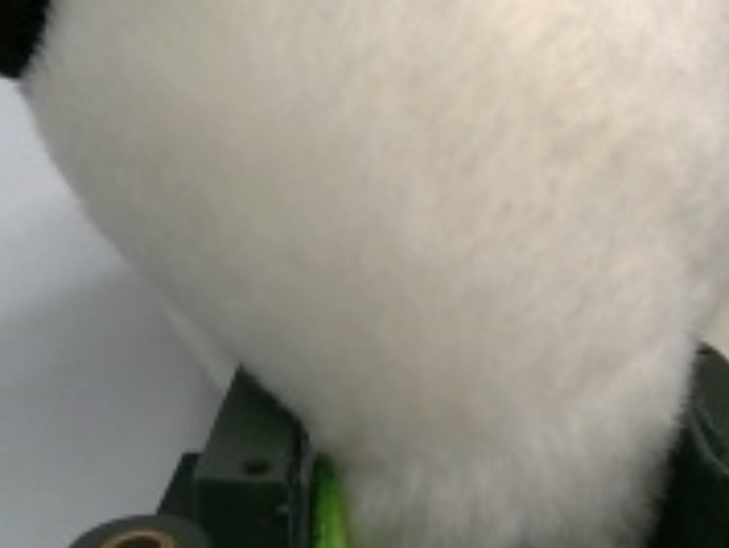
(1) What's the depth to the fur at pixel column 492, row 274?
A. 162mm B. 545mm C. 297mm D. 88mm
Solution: D
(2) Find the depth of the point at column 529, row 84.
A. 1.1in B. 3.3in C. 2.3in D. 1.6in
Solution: B
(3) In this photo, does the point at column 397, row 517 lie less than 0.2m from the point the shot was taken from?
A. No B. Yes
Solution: B
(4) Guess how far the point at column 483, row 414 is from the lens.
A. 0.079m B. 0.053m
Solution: A
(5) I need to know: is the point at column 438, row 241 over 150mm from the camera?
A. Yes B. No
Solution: B
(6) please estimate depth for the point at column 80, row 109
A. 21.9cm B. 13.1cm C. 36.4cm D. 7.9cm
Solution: D
